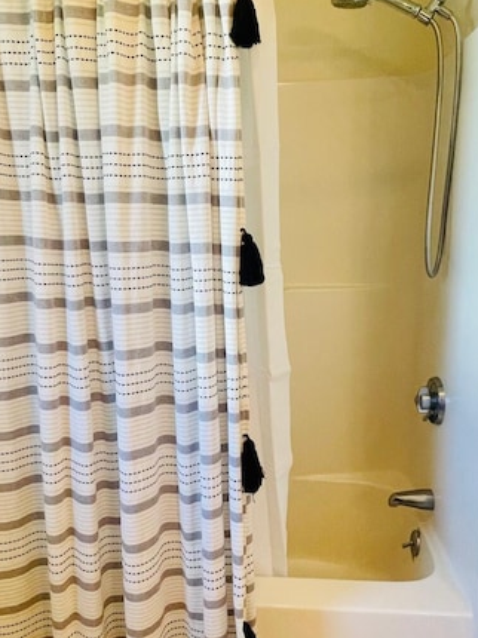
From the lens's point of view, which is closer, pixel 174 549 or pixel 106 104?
pixel 106 104

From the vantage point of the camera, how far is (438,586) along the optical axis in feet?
4.75

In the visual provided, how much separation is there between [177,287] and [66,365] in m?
0.32

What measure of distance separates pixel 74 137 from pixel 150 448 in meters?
0.71

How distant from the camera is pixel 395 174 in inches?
79.1

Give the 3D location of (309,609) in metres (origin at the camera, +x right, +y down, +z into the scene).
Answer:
(0.18, 0.74, 1.38)

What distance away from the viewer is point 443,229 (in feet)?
5.40

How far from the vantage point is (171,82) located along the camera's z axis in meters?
1.10

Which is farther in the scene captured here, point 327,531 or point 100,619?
point 327,531

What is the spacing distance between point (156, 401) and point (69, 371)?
0.69 feet

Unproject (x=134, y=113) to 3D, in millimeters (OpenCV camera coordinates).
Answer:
(-218, -427, 1123)

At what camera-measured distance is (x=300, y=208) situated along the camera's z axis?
81.3 inches

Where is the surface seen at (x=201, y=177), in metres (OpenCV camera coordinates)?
(-0.08, -0.29, 1.12)

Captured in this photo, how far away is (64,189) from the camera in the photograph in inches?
45.6

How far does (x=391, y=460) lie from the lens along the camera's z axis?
221cm

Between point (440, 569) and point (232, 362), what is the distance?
92cm

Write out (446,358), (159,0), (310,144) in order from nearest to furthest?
1. (159,0)
2. (446,358)
3. (310,144)

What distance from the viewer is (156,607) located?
4.30ft

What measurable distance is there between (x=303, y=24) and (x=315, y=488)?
1752 millimetres

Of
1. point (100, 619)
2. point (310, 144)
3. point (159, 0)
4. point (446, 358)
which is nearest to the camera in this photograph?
point (159, 0)

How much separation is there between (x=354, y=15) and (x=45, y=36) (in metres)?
1.21

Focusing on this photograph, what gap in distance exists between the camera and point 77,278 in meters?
1.18

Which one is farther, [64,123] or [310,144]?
[310,144]
